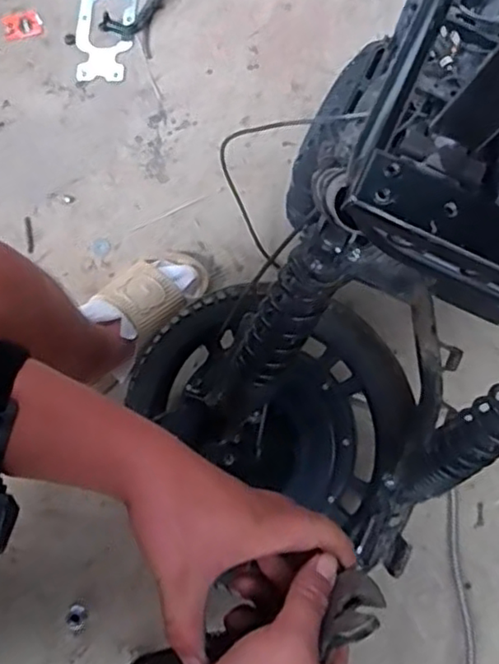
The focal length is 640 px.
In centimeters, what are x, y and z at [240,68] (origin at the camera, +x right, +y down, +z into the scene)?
(-1.7, -47.0, 109.2)

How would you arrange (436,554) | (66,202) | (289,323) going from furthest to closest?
(66,202), (436,554), (289,323)

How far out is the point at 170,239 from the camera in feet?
3.311

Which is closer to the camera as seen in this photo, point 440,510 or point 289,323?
point 289,323

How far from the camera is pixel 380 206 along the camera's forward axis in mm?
324

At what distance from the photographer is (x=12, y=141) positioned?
3.425 ft

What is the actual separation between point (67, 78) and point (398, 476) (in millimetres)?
854

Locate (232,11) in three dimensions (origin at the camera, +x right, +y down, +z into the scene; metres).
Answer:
(-0.032, -0.597, 1.128)

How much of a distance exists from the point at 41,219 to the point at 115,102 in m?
0.243

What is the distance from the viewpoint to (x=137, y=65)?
3.585 ft

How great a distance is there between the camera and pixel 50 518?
0.902 m

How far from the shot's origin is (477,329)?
0.911 meters

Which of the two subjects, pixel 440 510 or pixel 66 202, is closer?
pixel 440 510

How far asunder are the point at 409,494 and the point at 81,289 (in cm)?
58.2

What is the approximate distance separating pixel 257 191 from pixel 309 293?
0.611 metres

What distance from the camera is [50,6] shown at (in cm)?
110.7

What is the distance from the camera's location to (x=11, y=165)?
1.032 meters

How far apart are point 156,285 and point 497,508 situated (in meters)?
0.571

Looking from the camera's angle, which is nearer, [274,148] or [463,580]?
[463,580]

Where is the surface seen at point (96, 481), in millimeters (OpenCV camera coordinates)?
(-93, 90, 408)

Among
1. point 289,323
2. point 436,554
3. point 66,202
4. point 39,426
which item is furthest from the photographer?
point 66,202

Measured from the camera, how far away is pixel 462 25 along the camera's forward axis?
0.769 m

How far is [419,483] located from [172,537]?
0.305 meters
